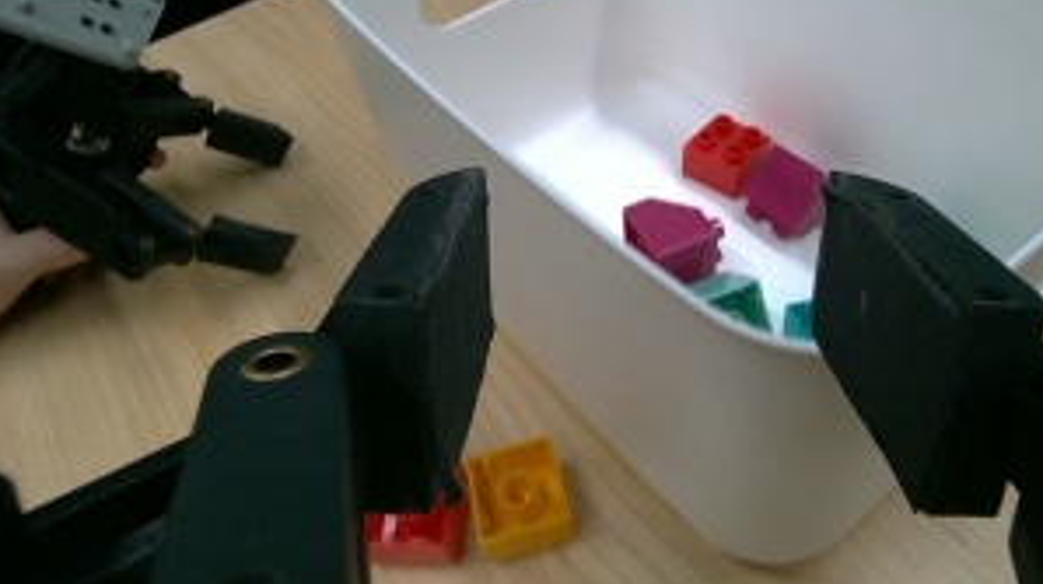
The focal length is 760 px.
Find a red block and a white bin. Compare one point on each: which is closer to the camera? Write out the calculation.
Red block: at (726, 145), depth ≈ 36.3 cm
White bin: at (967, 61), depth ≈ 27.9 cm
Comparison: 27.9 < 36.3
Closer: white bin
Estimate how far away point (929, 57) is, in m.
0.292
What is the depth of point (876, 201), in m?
0.095
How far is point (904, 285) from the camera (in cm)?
8.3
